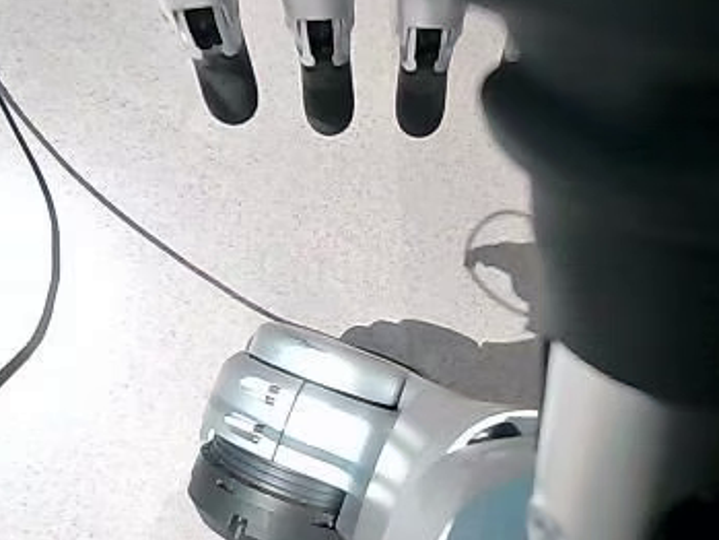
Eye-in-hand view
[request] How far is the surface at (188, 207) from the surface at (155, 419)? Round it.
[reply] Approximately 20 cm.
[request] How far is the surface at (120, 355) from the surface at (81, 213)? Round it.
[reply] Approximately 13 cm.
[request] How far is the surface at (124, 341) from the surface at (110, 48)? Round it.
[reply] Approximately 26 cm.
